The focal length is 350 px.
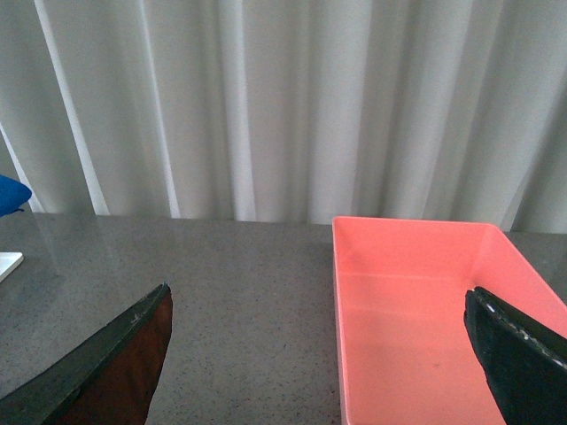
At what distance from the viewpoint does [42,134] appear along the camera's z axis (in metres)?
0.690

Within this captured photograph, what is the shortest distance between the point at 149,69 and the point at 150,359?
616mm

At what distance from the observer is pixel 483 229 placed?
51.8 cm

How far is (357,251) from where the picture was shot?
0.555m

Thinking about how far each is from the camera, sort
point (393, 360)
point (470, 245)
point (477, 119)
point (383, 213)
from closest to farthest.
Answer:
1. point (393, 360)
2. point (470, 245)
3. point (477, 119)
4. point (383, 213)

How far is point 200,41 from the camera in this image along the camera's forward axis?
0.599m

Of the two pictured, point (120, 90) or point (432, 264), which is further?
point (120, 90)

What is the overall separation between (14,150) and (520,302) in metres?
0.889

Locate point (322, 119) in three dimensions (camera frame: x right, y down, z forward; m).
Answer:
(0.070, -0.173, 0.630)

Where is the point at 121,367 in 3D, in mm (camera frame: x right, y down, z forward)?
(-34, 32, 74)

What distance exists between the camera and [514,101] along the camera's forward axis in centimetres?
57.8

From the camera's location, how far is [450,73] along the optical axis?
21.34 inches

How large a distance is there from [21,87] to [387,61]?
65.3cm

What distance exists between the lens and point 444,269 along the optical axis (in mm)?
558

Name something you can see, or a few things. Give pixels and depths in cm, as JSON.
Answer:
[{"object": "bin", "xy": [416, 310], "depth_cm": 50.3}]

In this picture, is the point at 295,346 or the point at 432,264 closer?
the point at 295,346

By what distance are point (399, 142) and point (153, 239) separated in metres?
0.491

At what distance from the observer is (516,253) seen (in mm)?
454
